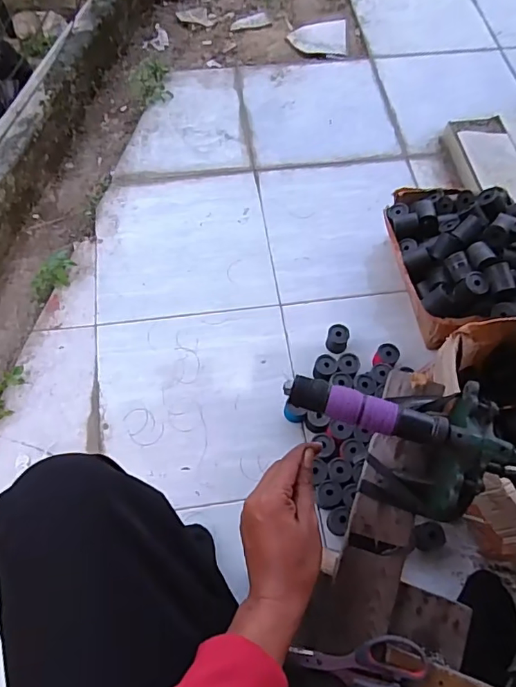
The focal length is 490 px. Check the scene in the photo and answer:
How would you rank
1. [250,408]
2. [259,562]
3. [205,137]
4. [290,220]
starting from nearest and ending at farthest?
1. [259,562]
2. [250,408]
3. [290,220]
4. [205,137]

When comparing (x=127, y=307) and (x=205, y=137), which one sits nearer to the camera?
(x=127, y=307)

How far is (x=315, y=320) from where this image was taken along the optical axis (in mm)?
1086

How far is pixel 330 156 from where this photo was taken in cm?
127.7

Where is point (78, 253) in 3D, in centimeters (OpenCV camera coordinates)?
(-41.5, -20.7, 113.5)

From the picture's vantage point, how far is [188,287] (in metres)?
1.091

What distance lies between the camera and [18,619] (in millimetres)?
415

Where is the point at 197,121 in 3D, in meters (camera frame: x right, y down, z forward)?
(-0.164, -0.602, 1.328)

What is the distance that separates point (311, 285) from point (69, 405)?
22.64 inches

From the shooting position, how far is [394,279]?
3.756 ft

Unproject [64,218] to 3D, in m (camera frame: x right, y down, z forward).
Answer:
(-0.484, -0.313, 1.228)

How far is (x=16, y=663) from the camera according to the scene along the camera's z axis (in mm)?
407

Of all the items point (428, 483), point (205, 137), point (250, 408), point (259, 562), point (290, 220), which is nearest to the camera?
point (259, 562)

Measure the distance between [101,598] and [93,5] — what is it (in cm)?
151.3

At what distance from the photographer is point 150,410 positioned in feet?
3.183

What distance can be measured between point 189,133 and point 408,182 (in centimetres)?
58.7

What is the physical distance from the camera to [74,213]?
4.028 ft

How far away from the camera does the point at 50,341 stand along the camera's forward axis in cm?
102.9

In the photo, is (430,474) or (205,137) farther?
(205,137)

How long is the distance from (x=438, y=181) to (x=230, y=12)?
0.928m

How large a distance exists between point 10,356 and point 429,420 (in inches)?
35.90

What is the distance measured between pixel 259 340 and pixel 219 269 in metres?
0.195

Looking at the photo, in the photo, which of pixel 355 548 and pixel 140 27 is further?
pixel 140 27
